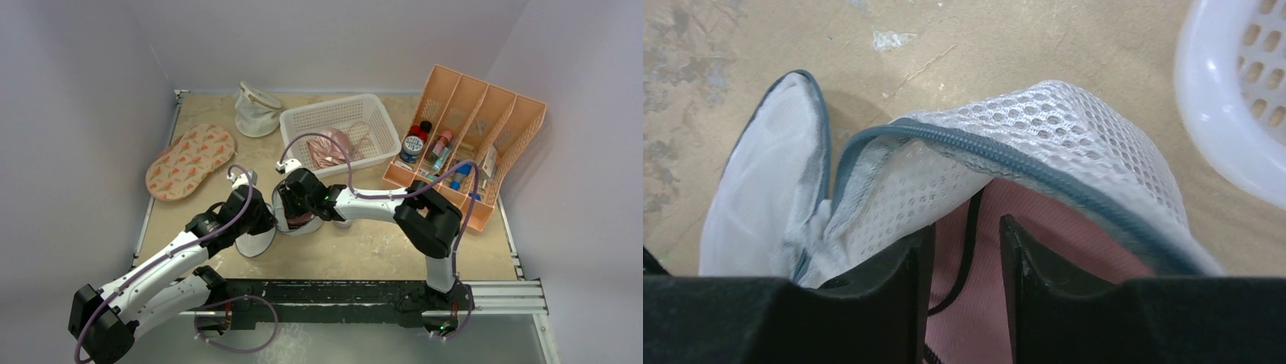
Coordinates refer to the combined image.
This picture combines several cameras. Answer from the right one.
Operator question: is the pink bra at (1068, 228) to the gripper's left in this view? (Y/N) N
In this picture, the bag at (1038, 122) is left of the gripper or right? Right
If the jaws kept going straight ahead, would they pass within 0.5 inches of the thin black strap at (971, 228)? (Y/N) N
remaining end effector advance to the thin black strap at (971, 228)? Approx. 12 millimetres
